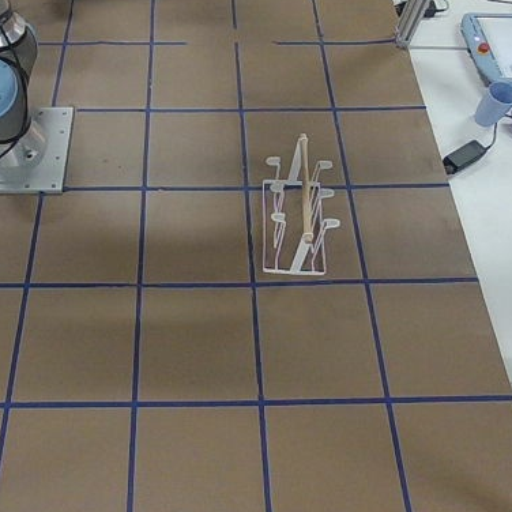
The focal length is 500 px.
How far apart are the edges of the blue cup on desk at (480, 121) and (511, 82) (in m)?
0.13
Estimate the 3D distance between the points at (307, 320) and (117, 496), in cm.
47.8
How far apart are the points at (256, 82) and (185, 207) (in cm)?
43.0
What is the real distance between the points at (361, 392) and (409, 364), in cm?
11.5
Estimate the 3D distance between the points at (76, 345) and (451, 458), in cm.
72.0
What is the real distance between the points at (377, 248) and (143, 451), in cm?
63.5
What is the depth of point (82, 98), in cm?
131.4
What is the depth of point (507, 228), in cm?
121.1
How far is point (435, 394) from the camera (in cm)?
95.1
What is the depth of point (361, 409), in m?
0.94
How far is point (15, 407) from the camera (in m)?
0.94
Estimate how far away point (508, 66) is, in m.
1.43
